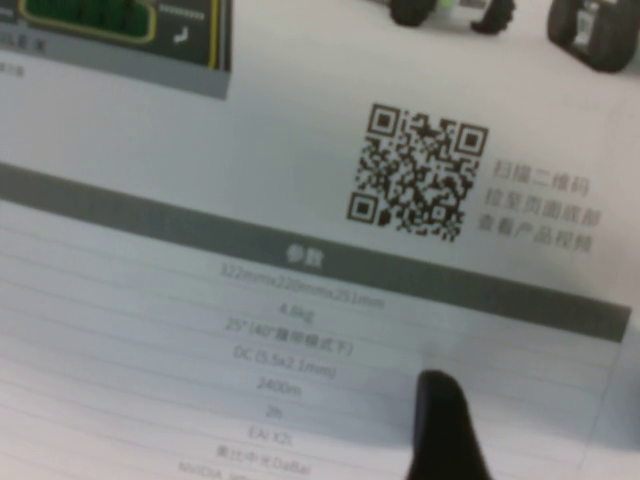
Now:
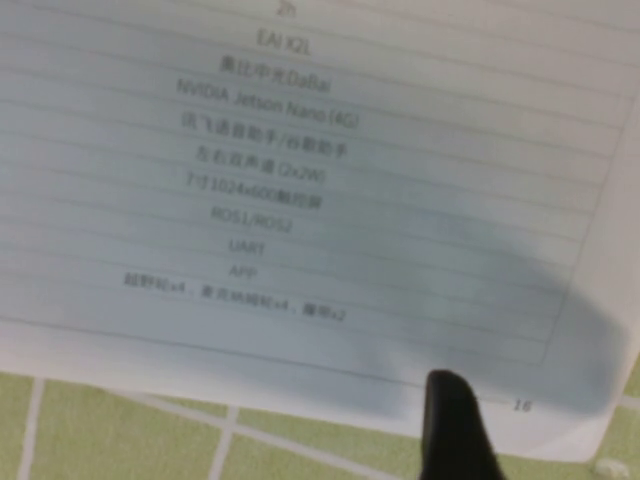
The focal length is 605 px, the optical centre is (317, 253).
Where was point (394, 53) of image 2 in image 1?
[369, 423]
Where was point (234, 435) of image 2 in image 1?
out of view
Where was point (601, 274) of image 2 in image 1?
out of view
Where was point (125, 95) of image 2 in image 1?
[146, 448]
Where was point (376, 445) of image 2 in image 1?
out of view
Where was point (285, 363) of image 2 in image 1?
out of view
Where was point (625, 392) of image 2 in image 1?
out of view
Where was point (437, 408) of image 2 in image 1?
on the gripper
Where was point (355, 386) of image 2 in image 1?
out of view
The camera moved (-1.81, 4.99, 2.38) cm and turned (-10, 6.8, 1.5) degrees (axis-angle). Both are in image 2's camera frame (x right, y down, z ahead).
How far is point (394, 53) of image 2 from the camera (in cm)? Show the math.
In image 1: (369, 423)
Lens distortion: small
Corrected for the turn = (369, 423) rotated by (10, -6.8, -1.5) degrees = (299, 312)
Shift in y = 312 - 53 = 259 px
Pixels from centre = 312 - 253 = 59 px
Depth = (focal length * move down - pixels from centre * move ahead) / shift = (605 * 4.99 - 59 * 2.38) / 259 = (3018.95 - 140.42) / 259 = 2878.53 / 259 = 11.1 cm
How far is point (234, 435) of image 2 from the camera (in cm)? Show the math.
In image 1: out of view, so can't triangulate
Depth by eye ~ 14.4 cm
